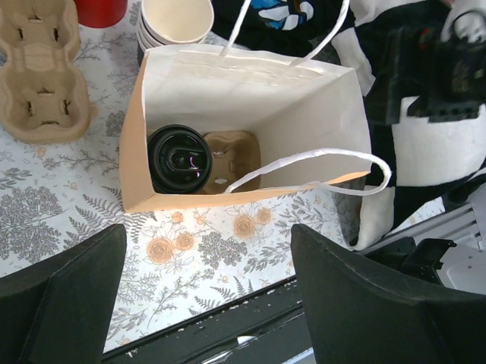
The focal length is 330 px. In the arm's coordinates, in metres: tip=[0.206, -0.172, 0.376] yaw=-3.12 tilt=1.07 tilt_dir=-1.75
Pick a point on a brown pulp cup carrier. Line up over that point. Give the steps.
Brown pulp cup carrier: pixel (39, 83)
Spot straight below the gripper: (126, 234)
Gap right in the picture ≈ -0.127 m
Gap up in the picture ≈ 0.198 m
Picture right, in the arm's axes = (cos(yaw), sin(yaw)) = (cos(-3.12), sin(-3.12)) = (-1.000, -0.022)
Picture up, in the arm's axes = (-sin(yaw), cos(yaw)) = (0.022, -1.000)
Move = gap right × picture right + gap up × picture up = -0.127 × (-1.000, -0.022) + 0.198 × (0.022, -1.000) = (0.131, -0.195) m
New position = tip + move = (0.206, -0.172) + (0.131, -0.195) = (0.337, -0.367) m
Length of the move = √(0.131² + (-0.195)²) = 0.235 m
Lined up to begin with (within 0.02 m)? 0.235 ≥ 0.02, so no
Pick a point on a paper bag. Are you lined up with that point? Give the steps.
Paper bag: pixel (209, 87)
Spot straight below the gripper: (126, 234)
Gap right in the picture ≈ 0.057 m
Gap up in the picture ≈ 0.152 m
Picture right, in the arm's axes = (cos(yaw), sin(yaw)) = (cos(-3.12), sin(-3.12)) = (-1.000, -0.022)
Picture up, in the arm's axes = (-sin(yaw), cos(yaw)) = (0.022, -1.000)
Move = gap right × picture right + gap up × picture up = 0.057 × (-1.000, -0.022) + 0.152 × (0.022, -1.000) = (-0.054, -0.153) m
New position = tip + move = (0.206, -0.172) + (-0.054, -0.153) = (0.152, -0.325) m
Length of the move = √((-0.054)² + (-0.153)²) = 0.162 m
Lined up (within 0.02 m)? 0.162 ≥ 0.02, so no
